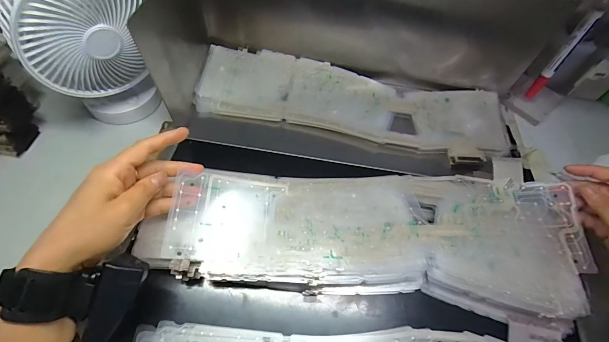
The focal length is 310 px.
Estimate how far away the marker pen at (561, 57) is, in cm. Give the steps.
Opposite edges: (598, 10), (525, 98)
True size across the line of sight ≈ 16.7 cm
Apparent size = √((598 - 525)² + (98 - 10)²) = 114 px
Depth = focal length × true size / apparent size = 310 × 16.7 / 114 = 45.4 cm
